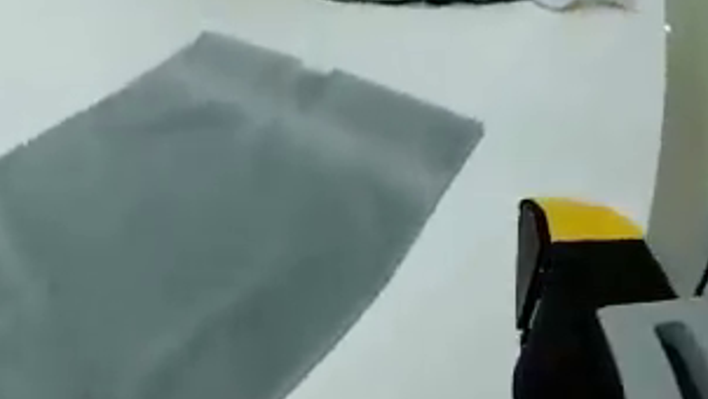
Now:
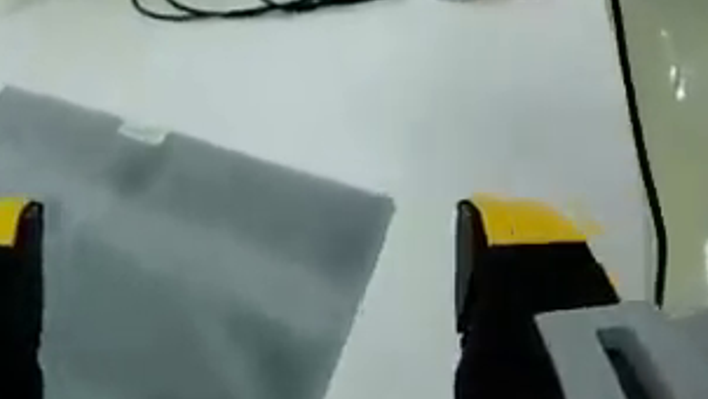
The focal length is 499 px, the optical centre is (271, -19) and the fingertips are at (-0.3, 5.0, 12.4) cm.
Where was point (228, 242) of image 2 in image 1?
[368, 142]
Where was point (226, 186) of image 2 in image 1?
[371, 106]
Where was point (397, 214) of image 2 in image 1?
[484, 139]
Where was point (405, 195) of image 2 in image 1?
[492, 127]
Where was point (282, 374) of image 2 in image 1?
[387, 228]
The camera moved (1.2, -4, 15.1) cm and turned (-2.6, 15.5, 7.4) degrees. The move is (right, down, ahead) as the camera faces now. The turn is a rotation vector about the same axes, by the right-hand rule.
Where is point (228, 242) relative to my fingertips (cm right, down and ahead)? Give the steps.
Match in image 1: (368, 142)
Lens distortion: too large to triangulate
Estimated depth ≈ 25.7 cm
Right of the camera ≈ -2.4 cm
Down from the camera ≈ 15.0 cm
From the fingertips = (right, down, depth) - fingertips = (-2.4, 15.0, 25.7) - (-0.3, 5.0, 12.4) = (-2.1, 10.0, 13.3) cm
Is that point where the fingertips would close? no
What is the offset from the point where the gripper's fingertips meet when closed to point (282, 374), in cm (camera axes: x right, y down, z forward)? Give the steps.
Match in image 1: (387, 228)
Lens distortion: too large to triangulate
Estimated depth ≈ 18.3 cm
Right of the camera ≈ 0.5 cm
Down from the camera ≈ 18.7 cm
From the fingertips = (right, down, depth) - fingertips = (0.5, 18.7, 18.3) - (-0.3, 5.0, 12.4) = (0.8, 13.7, 5.9) cm
Is that point where the fingertips would close? no
